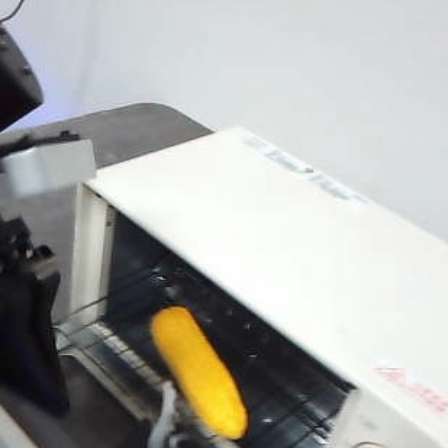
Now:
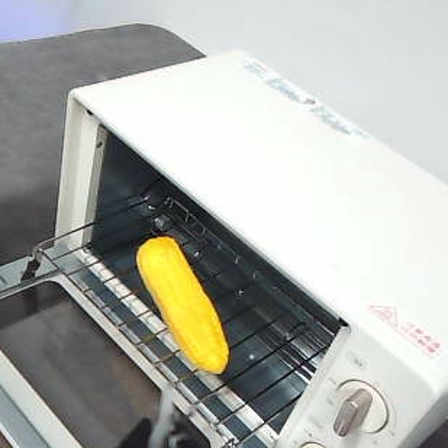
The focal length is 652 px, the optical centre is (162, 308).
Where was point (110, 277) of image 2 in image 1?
[125, 349]
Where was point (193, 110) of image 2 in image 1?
[194, 187]
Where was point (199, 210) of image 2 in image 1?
[206, 280]
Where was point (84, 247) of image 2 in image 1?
[99, 320]
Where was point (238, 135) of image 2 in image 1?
[238, 208]
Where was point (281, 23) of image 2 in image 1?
[277, 96]
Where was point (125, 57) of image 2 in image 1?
[130, 136]
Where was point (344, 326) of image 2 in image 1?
[353, 390]
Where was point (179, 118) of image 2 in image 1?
[181, 195]
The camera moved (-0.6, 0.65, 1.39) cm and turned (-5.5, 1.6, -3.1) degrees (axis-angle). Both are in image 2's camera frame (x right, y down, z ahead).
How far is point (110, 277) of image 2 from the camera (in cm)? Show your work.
In image 1: (125, 349)
Lens distortion: small
With the camera's turn undone = (125, 349) rotated by (5.5, -1.6, 3.1) degrees = (106, 284)
Disparity in y = 284 - 277 = 7 px, too small to triangulate
Estimated depth ≈ 61.5 cm
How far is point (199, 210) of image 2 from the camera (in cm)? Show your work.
In image 1: (206, 280)
Lens distortion: small
With the camera's turn undone = (206, 280) rotated by (5.5, -1.6, 3.1) degrees = (191, 219)
Disparity in y = 219 - 210 = 9 px, too small to triangulate
Estimated depth ≈ 65.7 cm
